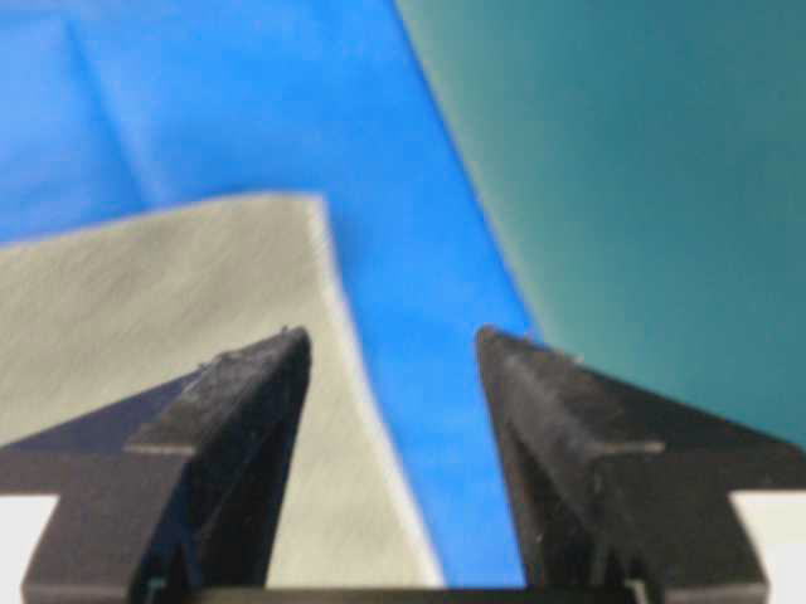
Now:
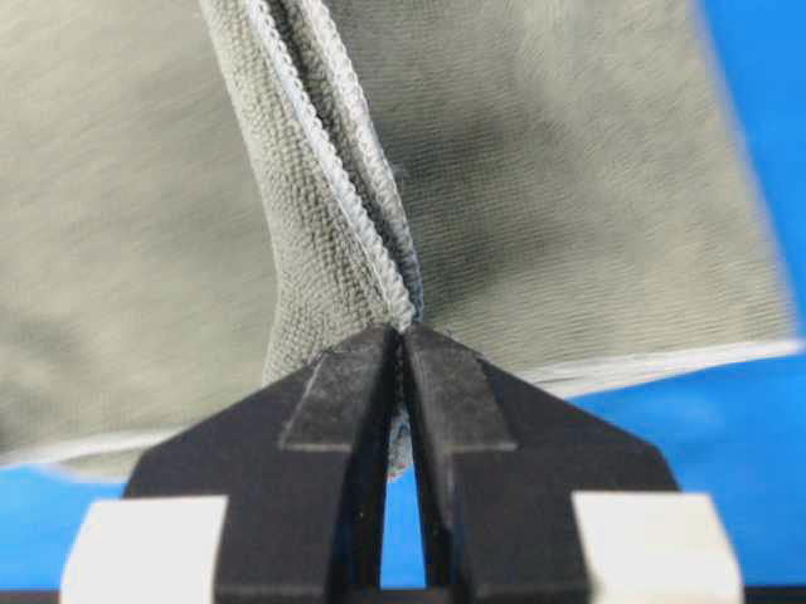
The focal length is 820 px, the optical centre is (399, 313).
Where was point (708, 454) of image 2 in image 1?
out of view
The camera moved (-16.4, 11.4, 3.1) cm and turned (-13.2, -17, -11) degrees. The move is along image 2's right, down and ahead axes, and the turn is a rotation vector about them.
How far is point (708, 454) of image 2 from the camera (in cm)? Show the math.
Match in image 1: out of view, so can't triangulate
Estimated depth ≈ 25.8 cm
